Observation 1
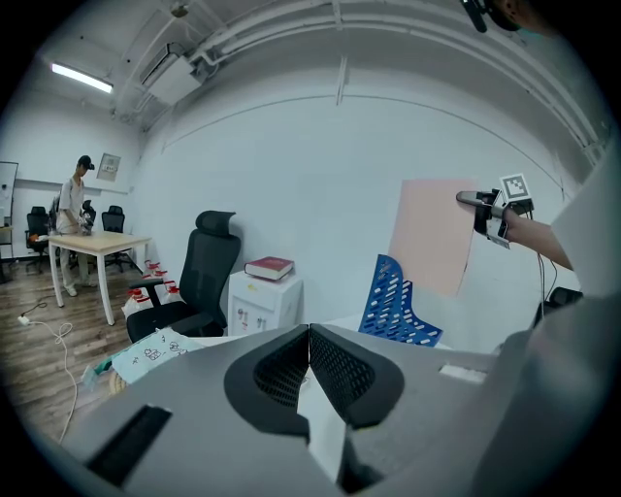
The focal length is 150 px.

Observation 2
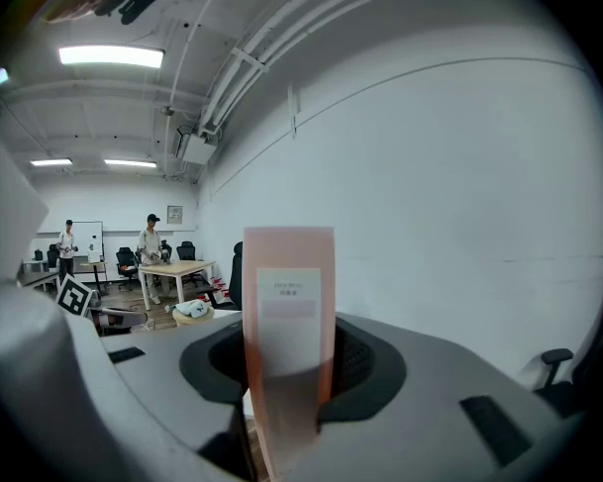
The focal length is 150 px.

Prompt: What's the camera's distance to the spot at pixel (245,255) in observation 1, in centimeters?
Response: Roughly 99.7 centimetres.

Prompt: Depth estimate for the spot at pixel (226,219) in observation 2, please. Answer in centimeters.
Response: It's roughly 224.8 centimetres from the lens.

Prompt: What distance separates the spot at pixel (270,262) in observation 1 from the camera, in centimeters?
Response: 77.1 centimetres from the camera.

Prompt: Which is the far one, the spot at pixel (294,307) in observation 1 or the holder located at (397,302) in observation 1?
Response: It would be the spot at pixel (294,307) in observation 1.

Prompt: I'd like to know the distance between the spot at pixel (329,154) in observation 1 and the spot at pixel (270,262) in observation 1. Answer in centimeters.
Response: Looks like 74.0 centimetres.

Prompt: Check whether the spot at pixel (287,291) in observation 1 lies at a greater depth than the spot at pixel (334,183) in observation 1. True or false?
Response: False

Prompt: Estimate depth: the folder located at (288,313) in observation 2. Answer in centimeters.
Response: The folder located at (288,313) in observation 2 sits about 7.1 centimetres away.

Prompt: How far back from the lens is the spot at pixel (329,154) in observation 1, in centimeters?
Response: 81.3 centimetres.

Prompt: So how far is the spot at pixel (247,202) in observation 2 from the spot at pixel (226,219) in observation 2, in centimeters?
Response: I'd say 75.7 centimetres.

